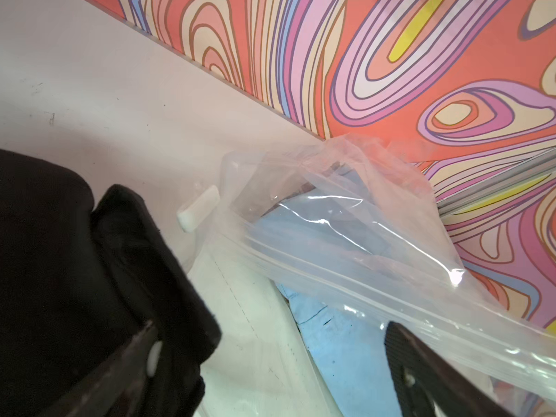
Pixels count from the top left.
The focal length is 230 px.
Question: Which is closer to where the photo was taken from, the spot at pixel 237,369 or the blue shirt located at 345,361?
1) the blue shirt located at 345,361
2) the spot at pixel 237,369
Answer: 2

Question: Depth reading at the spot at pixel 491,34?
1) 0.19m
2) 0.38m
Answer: 2

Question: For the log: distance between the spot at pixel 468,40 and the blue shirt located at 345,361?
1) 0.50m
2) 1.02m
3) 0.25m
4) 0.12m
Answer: 1

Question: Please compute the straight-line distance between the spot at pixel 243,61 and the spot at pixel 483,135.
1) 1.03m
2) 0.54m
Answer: 2

